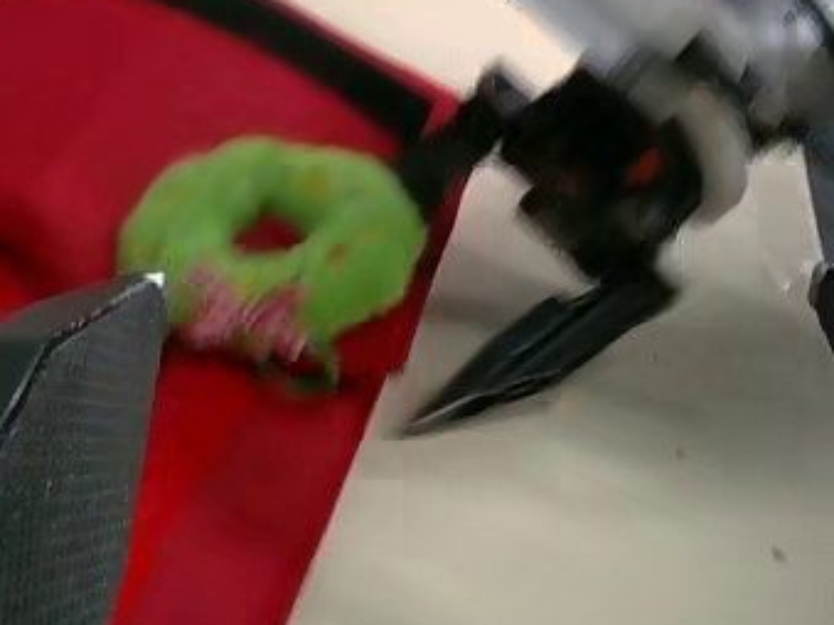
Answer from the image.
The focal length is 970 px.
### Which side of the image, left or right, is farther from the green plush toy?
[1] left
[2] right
[2]

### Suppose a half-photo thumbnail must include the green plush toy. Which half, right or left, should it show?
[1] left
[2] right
[1]

